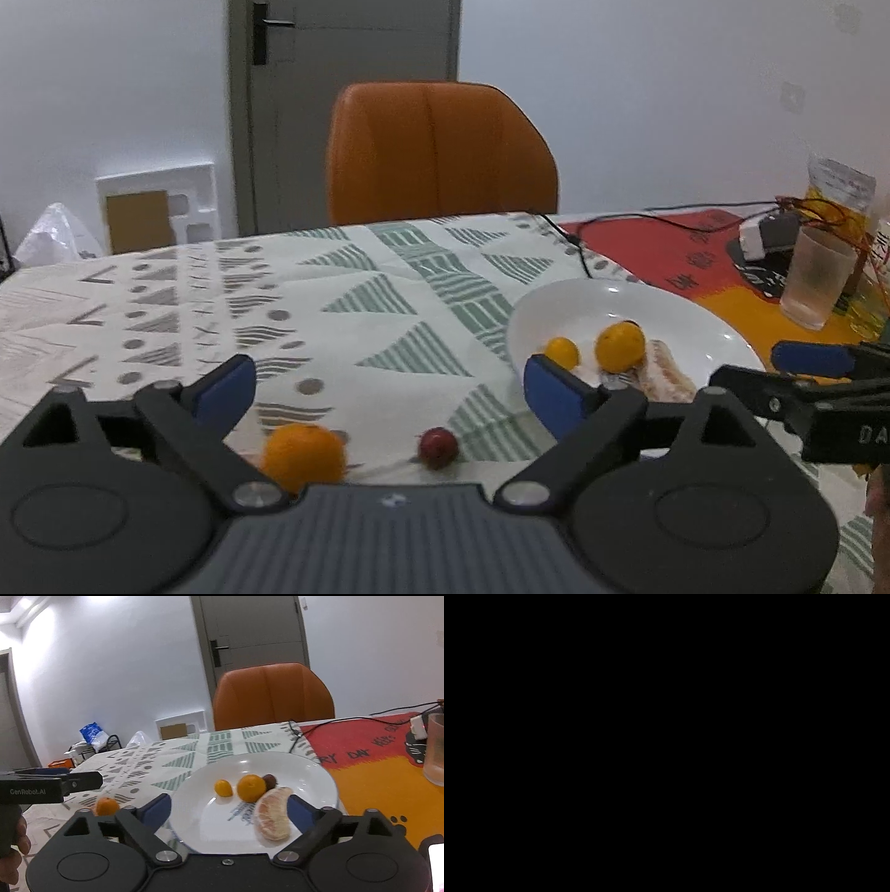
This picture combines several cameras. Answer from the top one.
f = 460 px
[request] Let me know whether the small red fruit at [438, 448] exceeds 1.2 centimeters in width.
[reply] Yes.
